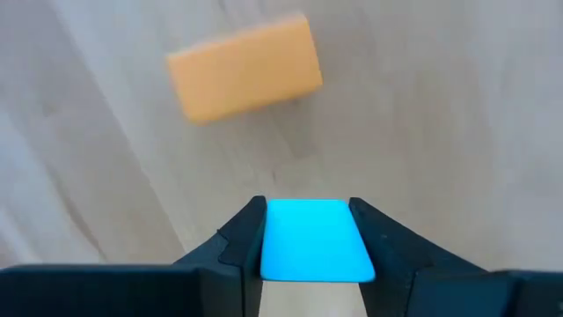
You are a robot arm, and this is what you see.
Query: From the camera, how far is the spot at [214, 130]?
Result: 154 millimeters
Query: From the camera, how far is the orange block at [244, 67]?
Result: 120 millimeters
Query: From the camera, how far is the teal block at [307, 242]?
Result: 80 millimeters
